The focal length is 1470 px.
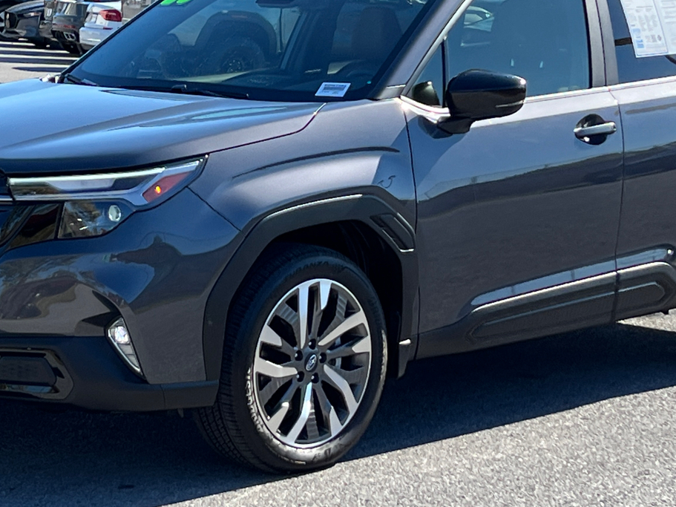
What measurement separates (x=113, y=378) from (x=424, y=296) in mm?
1245

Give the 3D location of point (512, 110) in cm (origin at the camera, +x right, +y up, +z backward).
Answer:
(64, 52, -537)

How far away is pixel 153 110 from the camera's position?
5.06 metres

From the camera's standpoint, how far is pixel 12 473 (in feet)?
16.2

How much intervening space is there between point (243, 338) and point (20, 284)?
733 mm

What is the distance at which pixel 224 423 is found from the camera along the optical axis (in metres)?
4.79

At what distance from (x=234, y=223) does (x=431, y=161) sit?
0.90 m

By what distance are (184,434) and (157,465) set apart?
39cm

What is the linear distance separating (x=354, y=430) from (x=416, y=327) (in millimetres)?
439

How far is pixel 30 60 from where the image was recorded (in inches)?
1093

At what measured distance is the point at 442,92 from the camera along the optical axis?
17.6ft

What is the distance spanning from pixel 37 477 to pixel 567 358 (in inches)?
113

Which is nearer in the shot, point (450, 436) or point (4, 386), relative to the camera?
point (4, 386)

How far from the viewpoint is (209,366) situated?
184 inches

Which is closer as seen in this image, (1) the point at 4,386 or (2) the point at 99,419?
(1) the point at 4,386

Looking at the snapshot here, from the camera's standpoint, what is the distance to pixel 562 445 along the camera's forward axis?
5.48m

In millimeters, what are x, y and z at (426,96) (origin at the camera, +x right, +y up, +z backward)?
(320, 568, -5309)

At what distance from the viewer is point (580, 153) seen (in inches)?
224

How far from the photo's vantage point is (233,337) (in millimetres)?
4724

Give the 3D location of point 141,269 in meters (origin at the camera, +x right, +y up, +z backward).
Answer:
(-0.60, -0.05, -4.48)
